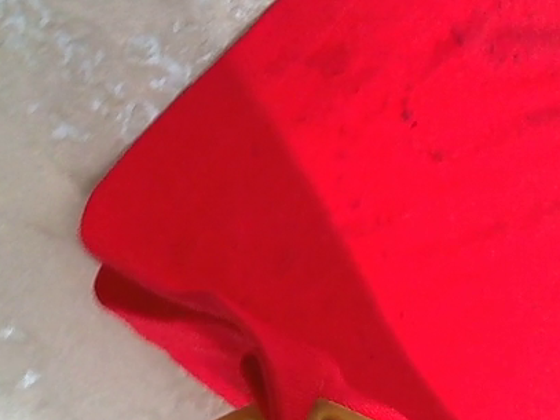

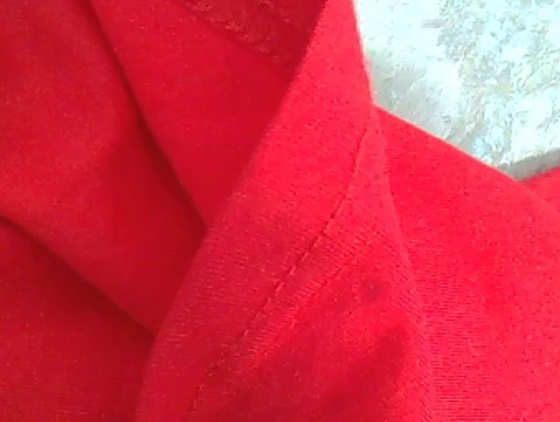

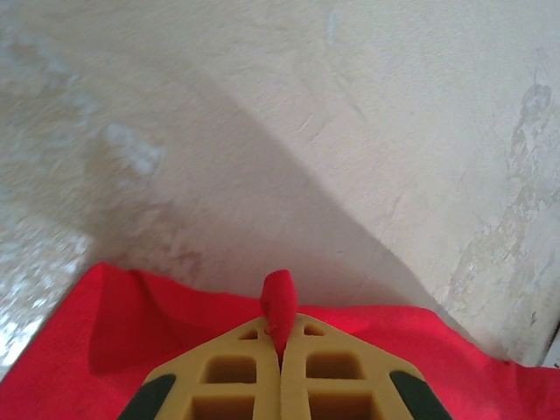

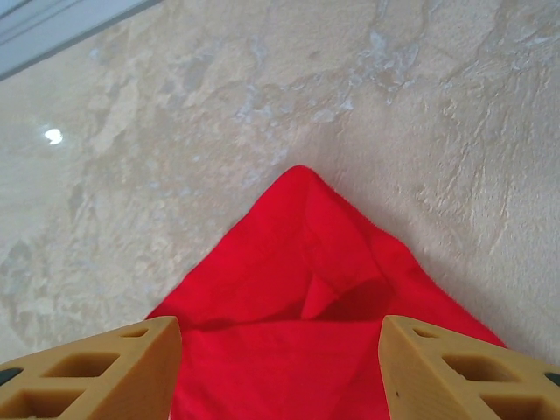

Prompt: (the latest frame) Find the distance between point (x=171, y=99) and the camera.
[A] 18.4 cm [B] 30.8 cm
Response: [A]

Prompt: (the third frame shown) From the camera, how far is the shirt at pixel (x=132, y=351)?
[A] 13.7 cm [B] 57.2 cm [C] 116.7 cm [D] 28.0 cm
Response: [A]

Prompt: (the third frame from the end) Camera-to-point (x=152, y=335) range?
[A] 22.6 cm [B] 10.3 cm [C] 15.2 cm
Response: [B]

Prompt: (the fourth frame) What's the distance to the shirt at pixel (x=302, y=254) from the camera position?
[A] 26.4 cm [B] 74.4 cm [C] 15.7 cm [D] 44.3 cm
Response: [C]

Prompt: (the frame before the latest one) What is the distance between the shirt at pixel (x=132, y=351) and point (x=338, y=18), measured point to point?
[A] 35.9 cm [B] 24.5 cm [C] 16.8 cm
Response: [C]

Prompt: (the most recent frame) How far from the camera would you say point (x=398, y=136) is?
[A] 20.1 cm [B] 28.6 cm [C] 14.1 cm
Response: [C]

